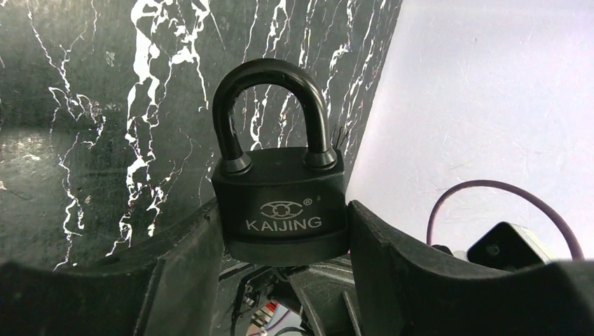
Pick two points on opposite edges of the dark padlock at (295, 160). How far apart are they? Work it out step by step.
Physical size ≈ 5.0 cm
Opposite edges: (216, 165), (342, 158)
Size in the image = √((342 − 216)² + (165 − 158)²) = 126 px
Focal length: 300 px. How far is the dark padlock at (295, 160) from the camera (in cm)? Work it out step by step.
Depth = focal length × physical size ÷ size in the image = 300 × 5.0 ÷ 126 = 11.9 cm
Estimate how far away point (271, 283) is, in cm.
45.1
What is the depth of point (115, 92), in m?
0.182
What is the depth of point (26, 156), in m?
0.154
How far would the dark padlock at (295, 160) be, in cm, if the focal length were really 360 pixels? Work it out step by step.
Depth = focal length × physical size ÷ size in the image = 360 × 5.0 ÷ 126 = 14.3 cm
